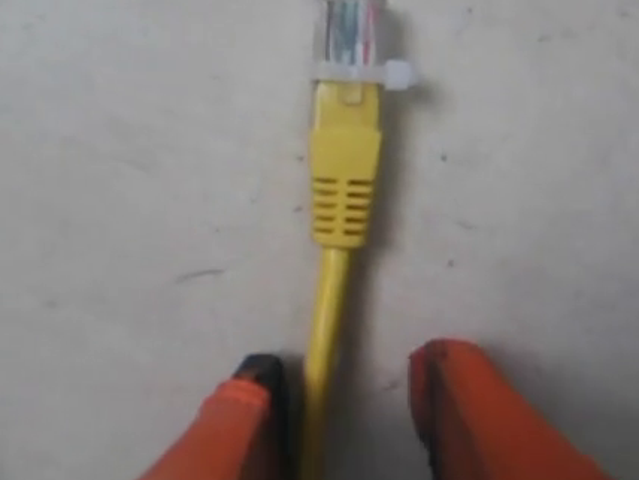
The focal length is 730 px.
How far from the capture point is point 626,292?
125 millimetres

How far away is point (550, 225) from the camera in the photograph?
0.405ft

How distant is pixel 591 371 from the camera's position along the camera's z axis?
0.419 feet

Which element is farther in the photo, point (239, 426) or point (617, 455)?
point (617, 455)

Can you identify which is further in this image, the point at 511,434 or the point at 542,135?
the point at 542,135

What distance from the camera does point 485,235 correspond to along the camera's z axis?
0.12 metres

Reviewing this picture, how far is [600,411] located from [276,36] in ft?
0.28

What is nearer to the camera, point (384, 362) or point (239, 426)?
point (239, 426)

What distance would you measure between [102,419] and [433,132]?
75 mm

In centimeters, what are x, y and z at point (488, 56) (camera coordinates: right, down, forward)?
(2.8, -3.0, 11.9)

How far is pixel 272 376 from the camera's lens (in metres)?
0.11

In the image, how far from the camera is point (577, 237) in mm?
124

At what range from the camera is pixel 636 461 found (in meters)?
0.13

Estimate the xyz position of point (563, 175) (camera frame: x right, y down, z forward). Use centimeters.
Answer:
(4.1, -1.1, 12.2)

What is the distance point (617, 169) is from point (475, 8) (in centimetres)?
3.6

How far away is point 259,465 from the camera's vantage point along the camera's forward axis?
92 mm

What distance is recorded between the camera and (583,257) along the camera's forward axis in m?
0.12

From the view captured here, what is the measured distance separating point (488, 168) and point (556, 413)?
4.5cm

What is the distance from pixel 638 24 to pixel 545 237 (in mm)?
38

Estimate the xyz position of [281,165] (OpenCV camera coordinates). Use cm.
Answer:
(-0.6, -1.2, 12.2)

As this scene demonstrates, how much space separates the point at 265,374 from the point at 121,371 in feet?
0.11
